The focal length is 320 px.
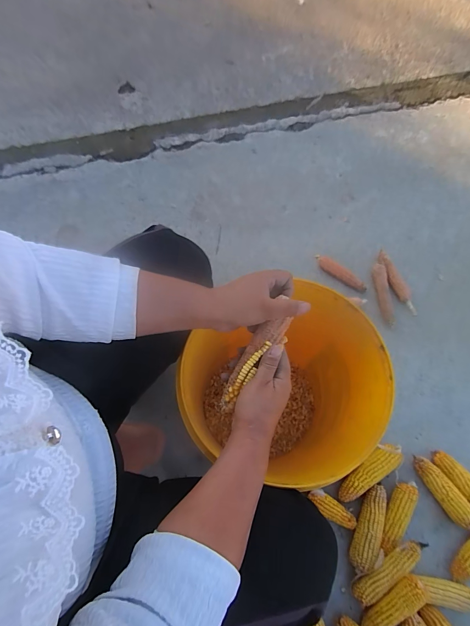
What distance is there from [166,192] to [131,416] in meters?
0.64

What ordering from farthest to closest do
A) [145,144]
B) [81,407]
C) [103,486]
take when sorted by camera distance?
[145,144]
[81,407]
[103,486]

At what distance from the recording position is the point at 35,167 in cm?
97.0

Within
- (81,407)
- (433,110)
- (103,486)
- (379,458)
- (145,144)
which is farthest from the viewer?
(433,110)

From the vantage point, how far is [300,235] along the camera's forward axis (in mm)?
926

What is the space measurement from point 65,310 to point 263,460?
0.844 ft

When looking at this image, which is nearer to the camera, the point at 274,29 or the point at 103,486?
the point at 103,486

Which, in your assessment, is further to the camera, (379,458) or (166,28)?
(166,28)

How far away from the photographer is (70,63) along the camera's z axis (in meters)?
1.14

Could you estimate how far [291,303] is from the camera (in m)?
0.38

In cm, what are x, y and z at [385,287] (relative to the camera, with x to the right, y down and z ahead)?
(39.4, -5.1, 85.0)

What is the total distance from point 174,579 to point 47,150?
1.13m

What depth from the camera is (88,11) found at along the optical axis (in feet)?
3.97

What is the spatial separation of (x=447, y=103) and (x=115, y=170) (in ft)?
3.50

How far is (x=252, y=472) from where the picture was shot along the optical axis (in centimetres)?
30.1

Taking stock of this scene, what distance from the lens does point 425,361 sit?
0.78 m

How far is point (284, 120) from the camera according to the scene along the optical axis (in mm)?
1070

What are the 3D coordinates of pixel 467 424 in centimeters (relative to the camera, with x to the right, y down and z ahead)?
(56.1, 28.0, 72.7)

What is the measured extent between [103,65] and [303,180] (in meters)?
0.73

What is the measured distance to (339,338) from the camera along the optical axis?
53.0 cm

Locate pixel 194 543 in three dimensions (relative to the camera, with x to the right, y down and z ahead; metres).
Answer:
(-0.036, 0.204, 0.246)

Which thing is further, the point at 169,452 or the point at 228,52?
the point at 228,52

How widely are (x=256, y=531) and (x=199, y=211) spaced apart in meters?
0.83
